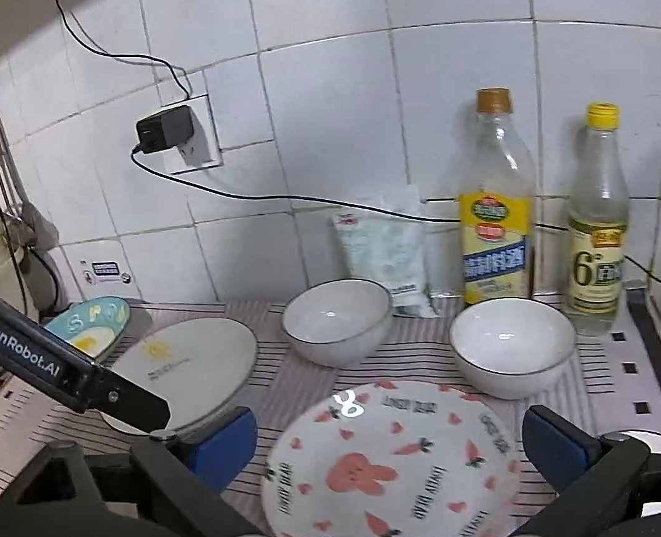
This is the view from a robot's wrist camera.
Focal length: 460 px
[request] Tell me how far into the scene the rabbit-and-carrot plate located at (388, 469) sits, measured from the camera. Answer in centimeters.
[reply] 35.7
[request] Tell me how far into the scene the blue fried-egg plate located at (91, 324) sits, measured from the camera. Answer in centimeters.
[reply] 69.1
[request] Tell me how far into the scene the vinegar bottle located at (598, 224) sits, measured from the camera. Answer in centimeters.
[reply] 39.5
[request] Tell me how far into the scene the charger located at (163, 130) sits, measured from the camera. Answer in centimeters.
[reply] 49.1
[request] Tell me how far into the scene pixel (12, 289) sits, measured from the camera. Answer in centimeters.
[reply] 65.7
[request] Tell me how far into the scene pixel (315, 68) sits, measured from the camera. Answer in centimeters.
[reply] 48.8
